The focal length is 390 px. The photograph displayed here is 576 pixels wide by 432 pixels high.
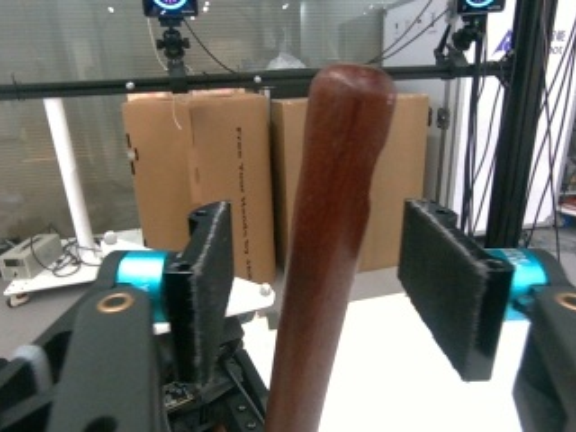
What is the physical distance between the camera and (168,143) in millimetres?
1613

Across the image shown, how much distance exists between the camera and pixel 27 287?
187.1 centimetres

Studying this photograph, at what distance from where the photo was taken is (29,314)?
1785 mm

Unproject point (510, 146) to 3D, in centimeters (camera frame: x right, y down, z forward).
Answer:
(73.6, -23.0, 131.0)

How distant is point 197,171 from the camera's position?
126.6 centimetres

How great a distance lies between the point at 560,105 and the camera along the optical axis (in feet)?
6.960

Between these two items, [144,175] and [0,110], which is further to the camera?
[0,110]

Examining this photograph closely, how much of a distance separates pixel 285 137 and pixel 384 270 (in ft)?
3.040

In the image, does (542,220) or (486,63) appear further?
(542,220)

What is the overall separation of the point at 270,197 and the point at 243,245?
27.5cm

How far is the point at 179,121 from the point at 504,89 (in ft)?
3.496

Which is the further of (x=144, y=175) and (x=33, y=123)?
(x=33, y=123)

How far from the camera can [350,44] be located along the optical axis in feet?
8.349

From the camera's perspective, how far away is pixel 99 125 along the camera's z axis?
2.310 m

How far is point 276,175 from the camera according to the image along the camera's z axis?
187.9 cm

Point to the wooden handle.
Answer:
[337,224]

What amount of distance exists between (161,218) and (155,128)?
39.6 cm

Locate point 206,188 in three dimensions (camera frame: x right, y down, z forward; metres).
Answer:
(-0.283, -0.097, 1.345)
